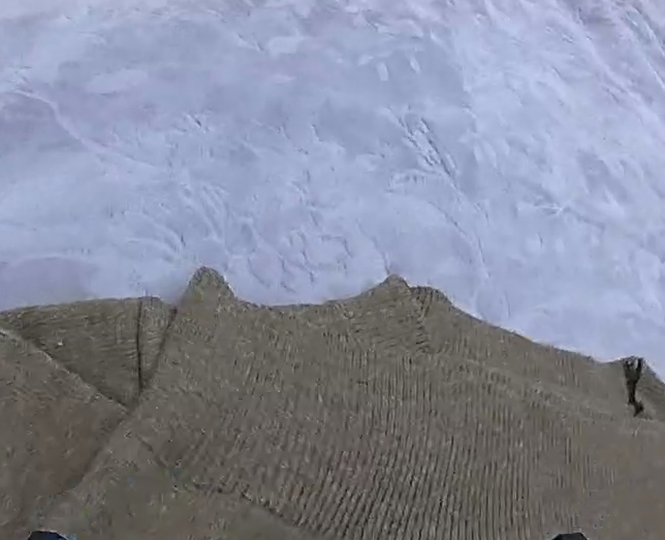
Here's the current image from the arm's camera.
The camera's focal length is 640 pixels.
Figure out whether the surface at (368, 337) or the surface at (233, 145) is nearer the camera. surface at (368, 337)
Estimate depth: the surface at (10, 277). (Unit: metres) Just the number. 0.188
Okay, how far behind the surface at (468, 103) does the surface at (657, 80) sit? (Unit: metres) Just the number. 0.201
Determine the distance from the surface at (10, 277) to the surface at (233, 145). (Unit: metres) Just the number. 0.108
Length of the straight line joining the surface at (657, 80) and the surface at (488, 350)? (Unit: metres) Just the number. 0.473
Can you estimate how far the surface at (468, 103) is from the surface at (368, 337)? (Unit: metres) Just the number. 0.202
